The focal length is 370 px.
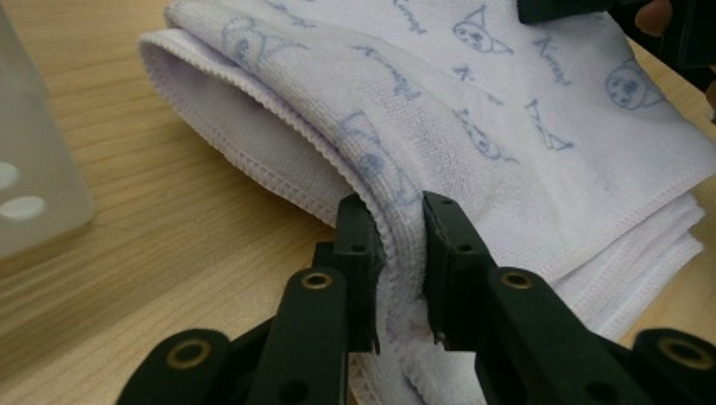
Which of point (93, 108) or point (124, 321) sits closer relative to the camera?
point (124, 321)

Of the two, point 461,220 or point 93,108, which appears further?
point 93,108

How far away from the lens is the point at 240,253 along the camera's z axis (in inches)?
5.00

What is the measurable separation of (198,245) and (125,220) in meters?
0.03

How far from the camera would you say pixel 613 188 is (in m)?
0.16

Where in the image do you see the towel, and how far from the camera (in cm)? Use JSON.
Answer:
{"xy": [507, 108], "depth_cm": 15.8}

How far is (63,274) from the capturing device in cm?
10.9

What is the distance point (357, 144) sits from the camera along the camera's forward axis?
0.293 ft

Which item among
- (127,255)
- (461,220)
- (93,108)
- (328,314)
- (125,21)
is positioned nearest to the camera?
(328,314)

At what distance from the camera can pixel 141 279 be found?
114 millimetres

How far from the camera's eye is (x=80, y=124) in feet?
0.45

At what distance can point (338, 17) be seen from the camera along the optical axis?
14.6 centimetres

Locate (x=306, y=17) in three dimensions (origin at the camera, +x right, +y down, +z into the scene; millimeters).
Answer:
(-19, -68, 135)

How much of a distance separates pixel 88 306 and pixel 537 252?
0.14 metres

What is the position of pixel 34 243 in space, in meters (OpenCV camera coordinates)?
(-0.096, 0.012, 0.108)

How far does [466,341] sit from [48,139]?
0.11 meters

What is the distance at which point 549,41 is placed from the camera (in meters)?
0.18

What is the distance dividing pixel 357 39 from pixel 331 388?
4.49 inches
